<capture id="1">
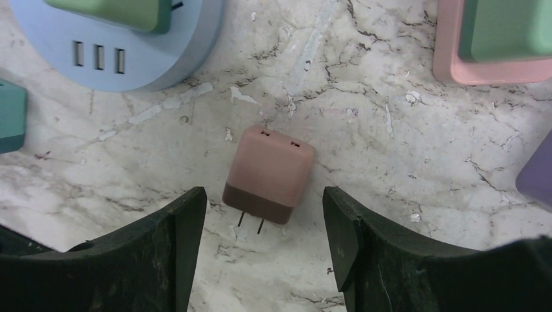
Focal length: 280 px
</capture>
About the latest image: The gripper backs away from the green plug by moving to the right.
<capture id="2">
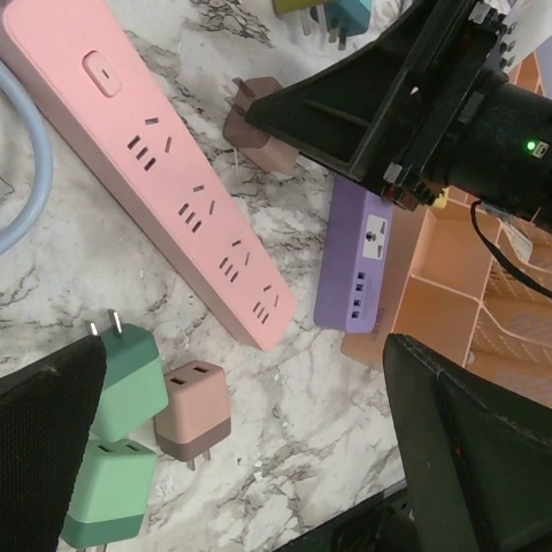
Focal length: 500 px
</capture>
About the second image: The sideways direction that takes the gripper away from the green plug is right.
